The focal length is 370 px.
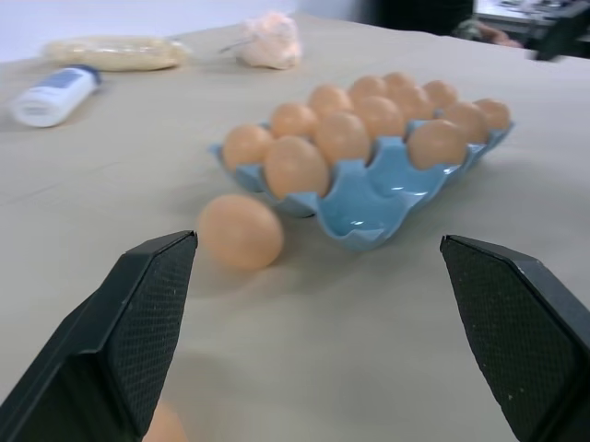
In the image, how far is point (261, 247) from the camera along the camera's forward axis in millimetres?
186

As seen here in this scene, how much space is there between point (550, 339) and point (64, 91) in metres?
0.445

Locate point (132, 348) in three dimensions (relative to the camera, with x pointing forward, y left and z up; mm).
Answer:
(64, 28, -22)

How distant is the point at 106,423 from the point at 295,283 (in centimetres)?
14.1

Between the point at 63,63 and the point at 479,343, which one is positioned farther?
the point at 63,63

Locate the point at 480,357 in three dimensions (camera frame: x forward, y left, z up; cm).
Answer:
(8.2, -4.3, -3.1)

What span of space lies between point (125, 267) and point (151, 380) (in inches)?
0.90

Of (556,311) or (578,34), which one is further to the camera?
(578,34)

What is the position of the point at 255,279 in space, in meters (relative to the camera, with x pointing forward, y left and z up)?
(0.198, 0.019, -0.031)

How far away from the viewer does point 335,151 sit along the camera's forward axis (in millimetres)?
244

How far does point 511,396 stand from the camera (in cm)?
7.1

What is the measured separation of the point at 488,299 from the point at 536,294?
1.4 cm

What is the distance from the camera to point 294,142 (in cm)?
22.5

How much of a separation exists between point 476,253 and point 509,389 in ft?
0.096

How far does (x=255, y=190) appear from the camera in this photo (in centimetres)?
24.4

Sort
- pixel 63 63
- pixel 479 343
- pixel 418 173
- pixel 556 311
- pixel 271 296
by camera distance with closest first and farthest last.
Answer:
pixel 556 311, pixel 479 343, pixel 271 296, pixel 418 173, pixel 63 63

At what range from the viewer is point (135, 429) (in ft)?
0.216

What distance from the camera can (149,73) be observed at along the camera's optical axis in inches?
20.57

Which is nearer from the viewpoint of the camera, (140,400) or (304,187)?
(140,400)

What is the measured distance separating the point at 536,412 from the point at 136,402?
72 millimetres

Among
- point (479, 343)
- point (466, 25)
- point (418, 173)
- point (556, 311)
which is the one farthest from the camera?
point (466, 25)

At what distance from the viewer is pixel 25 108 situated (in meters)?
0.348

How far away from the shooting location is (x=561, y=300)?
0.210 feet
